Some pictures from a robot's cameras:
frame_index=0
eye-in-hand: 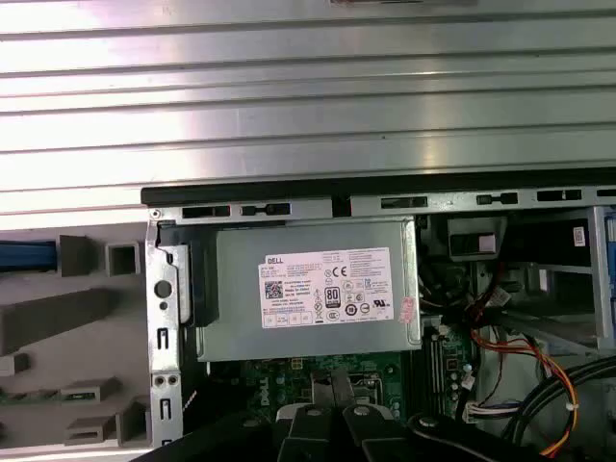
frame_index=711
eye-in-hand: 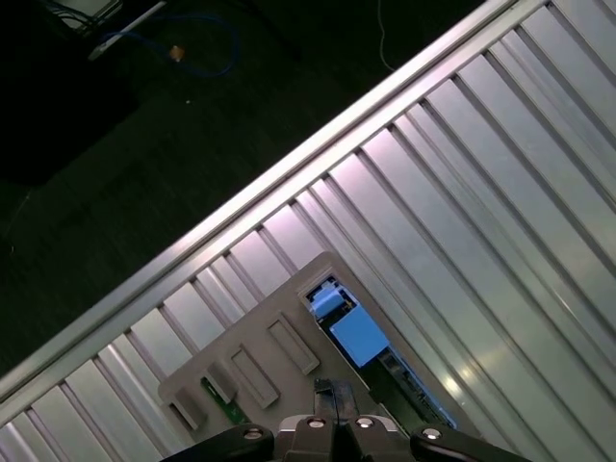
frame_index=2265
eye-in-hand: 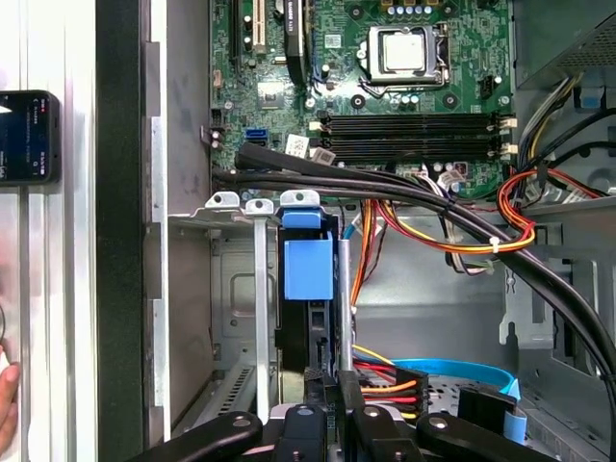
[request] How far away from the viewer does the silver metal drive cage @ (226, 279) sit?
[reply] Around 32.3 centimeters.
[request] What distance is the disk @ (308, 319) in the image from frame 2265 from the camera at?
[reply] Roughly 17.1 centimeters.
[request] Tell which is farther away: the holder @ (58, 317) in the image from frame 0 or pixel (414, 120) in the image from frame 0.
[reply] Pixel (414, 120) in the image from frame 0, by depth.
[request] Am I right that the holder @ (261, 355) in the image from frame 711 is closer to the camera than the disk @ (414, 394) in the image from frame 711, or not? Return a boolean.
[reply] False
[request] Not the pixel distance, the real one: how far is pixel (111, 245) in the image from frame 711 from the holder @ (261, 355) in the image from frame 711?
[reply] My estimate is 96.3 centimeters.
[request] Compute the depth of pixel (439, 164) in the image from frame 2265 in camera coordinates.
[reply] Maybe 29.9 centimeters.
